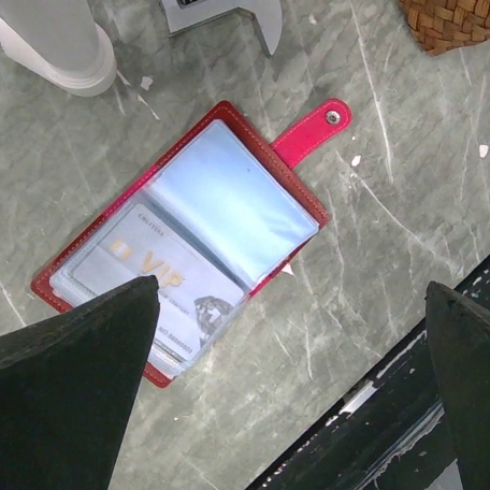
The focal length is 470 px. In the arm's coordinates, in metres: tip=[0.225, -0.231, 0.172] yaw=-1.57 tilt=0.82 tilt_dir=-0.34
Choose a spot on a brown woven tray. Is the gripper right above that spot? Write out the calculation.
Brown woven tray: pixel (463, 9)
Going straight down, the gripper lands at: (221, 233)
Gap right in the image ≈ 0.128 m
Gap up in the image ≈ 0.130 m
Image right, in the arm's axes = (cos(yaw), sin(yaw)) = (cos(-1.57), sin(-1.57)) = (0.001, -1.000)
Image up, in the arm's axes = (-sin(yaw), cos(yaw)) = (1.000, 0.001)
Move = gap right × image right + gap up × image up = 0.128 × (0.001, -1.000) + 0.130 × (1.000, 0.001) = (0.130, -0.128) m
New position = tip + move = (0.225, -0.231) + (0.130, -0.128) = (0.355, -0.359) m
Length of the move = √(0.130² + (-0.128)²) = 0.182 m
Lined up (within 0.02 m)? 0.182 ≥ 0.02, so no
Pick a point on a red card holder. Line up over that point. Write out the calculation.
Red card holder: pixel (280, 156)
Going straight down, the gripper lands at: (221, 233)
Gap right in the image ≈ 0.040 m
Gap up in the image ≈ 0.048 m
Image right, in the arm's axes = (cos(yaw), sin(yaw)) = (cos(-1.57), sin(-1.57)) = (0.001, -1.000)
Image up, in the arm's axes = (-sin(yaw), cos(yaw)) = (1.000, 0.001)
Move = gap right × image right + gap up × image up = 0.040 × (0.001, -1.000) + 0.048 × (1.000, 0.001) = (0.048, -0.040) m
New position = tip + move = (0.225, -0.231) + (0.048, -0.040) = (0.273, -0.271) m
Length of the move = √(0.048² + (-0.040)²) = 0.062 m
Lined up already (within 0.02 m)? 0.062 ≥ 0.02, so no
